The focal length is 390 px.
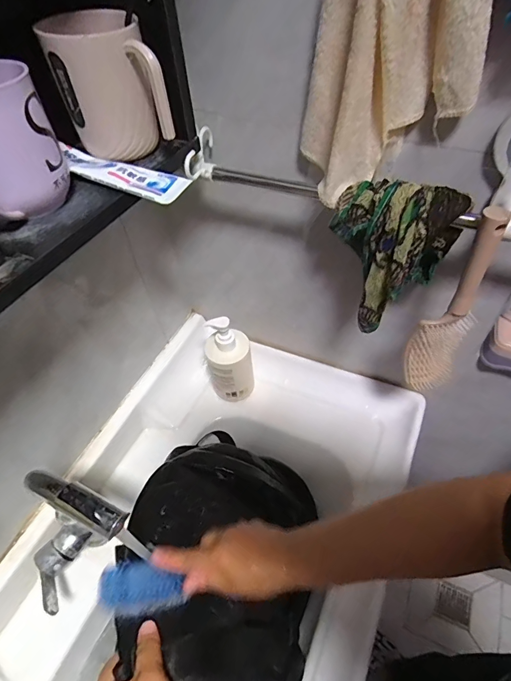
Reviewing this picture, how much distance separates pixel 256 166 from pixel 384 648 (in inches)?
49.45

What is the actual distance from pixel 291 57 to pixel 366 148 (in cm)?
11.9

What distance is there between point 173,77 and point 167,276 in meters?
0.33

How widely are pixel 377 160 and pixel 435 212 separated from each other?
0.293ft

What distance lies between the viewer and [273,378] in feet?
2.42

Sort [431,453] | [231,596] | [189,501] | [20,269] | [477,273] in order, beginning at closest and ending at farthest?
[20,269] < [231,596] < [477,273] < [189,501] < [431,453]

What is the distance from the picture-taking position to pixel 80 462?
597 millimetres

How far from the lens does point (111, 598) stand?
39.3 cm

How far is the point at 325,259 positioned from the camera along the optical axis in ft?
1.87

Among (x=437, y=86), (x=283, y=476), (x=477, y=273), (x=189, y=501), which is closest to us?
(x=437, y=86)

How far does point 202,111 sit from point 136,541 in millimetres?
502

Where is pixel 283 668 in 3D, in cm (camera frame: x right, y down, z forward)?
(3.5, 40.5, 45.5)

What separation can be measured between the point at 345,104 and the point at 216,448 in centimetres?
48.1

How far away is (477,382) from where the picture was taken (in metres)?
0.61

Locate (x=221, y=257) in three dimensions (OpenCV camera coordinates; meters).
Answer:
(-0.055, -0.137, 0.655)

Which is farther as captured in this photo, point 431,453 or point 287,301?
point 431,453

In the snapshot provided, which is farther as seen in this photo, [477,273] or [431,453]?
[431,453]

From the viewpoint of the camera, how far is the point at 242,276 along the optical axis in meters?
0.67

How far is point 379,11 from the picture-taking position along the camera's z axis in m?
0.31

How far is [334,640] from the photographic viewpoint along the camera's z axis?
1.542 ft

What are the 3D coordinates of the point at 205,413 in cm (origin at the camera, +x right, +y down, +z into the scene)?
(-9.5, 14.1, 74.0)

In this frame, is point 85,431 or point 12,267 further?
point 85,431

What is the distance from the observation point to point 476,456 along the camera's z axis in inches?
28.30
